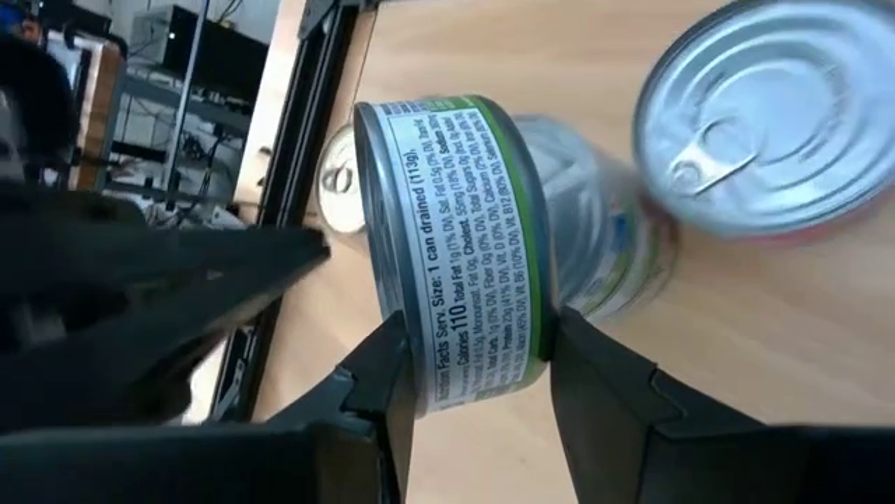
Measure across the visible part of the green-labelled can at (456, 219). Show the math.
Physical span ≈ 6.8 cm
Endpoints: (436, 98), (486, 398)
Span in the image = √((486 − 436)² + (398 − 98)²) = 304 px
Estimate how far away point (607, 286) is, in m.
0.166
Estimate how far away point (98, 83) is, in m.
1.124
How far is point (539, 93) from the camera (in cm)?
27.7
